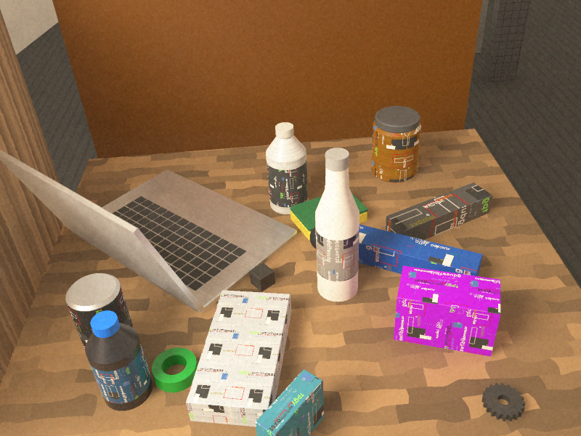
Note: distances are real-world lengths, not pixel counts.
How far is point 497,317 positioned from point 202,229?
1.613ft

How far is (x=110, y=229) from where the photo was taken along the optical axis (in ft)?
2.500

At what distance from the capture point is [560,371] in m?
0.740

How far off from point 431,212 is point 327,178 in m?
0.271

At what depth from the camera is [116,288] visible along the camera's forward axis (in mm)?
727

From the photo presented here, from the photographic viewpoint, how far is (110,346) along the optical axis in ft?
2.210

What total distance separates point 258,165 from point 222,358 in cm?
51.3

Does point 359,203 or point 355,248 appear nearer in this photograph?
point 355,248

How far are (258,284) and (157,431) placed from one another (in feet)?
0.847

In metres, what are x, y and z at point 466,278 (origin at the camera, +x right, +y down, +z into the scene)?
(0.229, 0.079, 0.768)

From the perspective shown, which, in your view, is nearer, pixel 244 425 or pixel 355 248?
pixel 244 425

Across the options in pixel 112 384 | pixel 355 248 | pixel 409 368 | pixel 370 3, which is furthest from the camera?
pixel 370 3

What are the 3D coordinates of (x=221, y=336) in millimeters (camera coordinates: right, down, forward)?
(-90, 154, 766)

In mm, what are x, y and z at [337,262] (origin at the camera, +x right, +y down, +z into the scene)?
(64, 61, 812)

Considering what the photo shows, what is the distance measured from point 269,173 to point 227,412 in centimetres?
43.7

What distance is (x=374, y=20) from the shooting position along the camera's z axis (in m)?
1.178

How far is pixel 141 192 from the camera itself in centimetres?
109.1

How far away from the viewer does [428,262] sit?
860 mm

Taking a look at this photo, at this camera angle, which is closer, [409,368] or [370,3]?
[409,368]

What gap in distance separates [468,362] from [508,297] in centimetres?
14.0

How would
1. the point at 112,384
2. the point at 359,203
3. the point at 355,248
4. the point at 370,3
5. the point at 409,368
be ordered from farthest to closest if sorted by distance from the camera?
the point at 370,3, the point at 359,203, the point at 355,248, the point at 409,368, the point at 112,384

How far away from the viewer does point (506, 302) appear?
839 mm

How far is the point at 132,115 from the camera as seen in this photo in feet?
4.154
